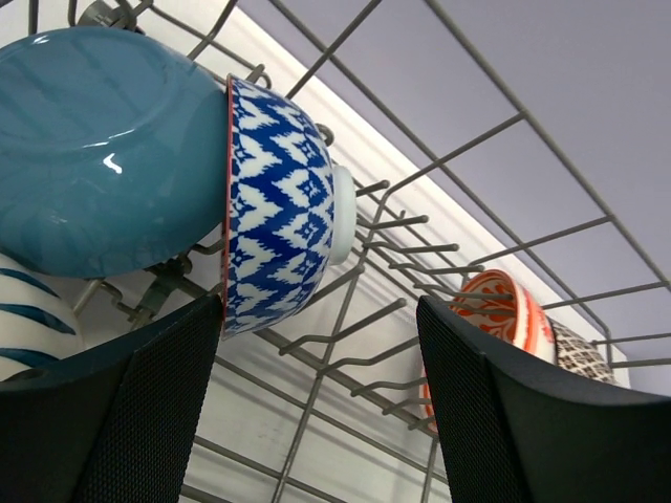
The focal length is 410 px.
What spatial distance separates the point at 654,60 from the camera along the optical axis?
0.993ft

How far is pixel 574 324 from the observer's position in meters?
0.54

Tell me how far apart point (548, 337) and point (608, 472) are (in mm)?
205

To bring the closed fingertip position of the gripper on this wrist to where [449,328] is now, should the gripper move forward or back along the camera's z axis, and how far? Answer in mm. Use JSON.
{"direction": "back", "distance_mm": 39}

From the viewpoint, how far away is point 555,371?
82 mm

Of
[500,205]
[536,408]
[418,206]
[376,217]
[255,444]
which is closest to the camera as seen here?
[536,408]

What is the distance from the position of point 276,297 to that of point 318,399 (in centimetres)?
15.1

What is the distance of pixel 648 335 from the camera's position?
0.58m

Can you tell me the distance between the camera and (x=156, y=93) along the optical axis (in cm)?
13.9

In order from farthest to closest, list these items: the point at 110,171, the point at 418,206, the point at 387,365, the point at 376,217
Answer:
the point at 418,206
the point at 376,217
the point at 387,365
the point at 110,171

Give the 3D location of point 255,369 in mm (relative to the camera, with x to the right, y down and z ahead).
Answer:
(-49, 72, 256)

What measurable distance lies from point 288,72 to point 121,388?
337 mm

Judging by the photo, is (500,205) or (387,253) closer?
(387,253)

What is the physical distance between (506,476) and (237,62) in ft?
1.12

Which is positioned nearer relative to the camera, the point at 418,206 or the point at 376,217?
the point at 376,217

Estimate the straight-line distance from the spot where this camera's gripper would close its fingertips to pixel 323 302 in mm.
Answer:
148

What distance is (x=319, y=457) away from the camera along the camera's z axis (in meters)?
0.25

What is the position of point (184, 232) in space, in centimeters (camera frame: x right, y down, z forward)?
(-5.4, -0.8, 14.7)

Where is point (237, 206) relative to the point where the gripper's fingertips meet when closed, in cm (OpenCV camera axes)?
(-2.3, -3.2, -2.4)

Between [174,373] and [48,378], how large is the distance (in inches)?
1.49

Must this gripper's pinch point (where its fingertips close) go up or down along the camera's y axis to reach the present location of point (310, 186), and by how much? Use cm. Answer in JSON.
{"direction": "up", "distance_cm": 4.1}

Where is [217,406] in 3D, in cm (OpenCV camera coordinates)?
(-6.8, 8.8, 23.8)

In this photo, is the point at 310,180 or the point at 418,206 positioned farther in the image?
the point at 418,206

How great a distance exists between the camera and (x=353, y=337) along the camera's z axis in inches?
11.93

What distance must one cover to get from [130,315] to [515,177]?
379 mm

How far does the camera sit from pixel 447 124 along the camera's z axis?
393 millimetres

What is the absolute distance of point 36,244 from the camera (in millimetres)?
137
